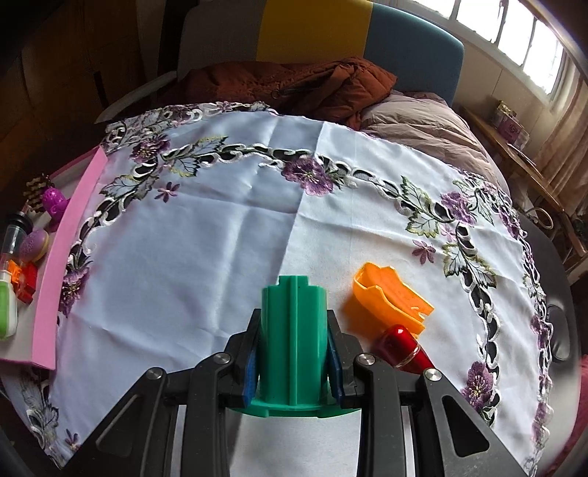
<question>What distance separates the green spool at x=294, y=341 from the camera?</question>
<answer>8.3 cm</answer>
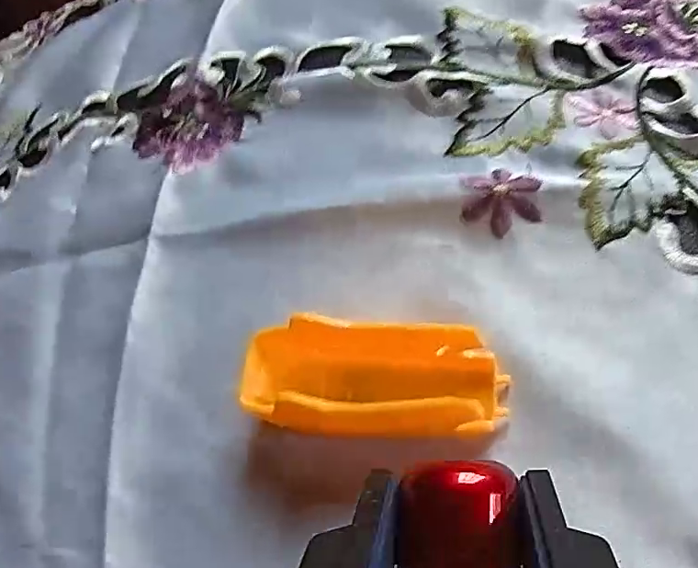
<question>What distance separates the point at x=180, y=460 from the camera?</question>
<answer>16.6 cm</answer>
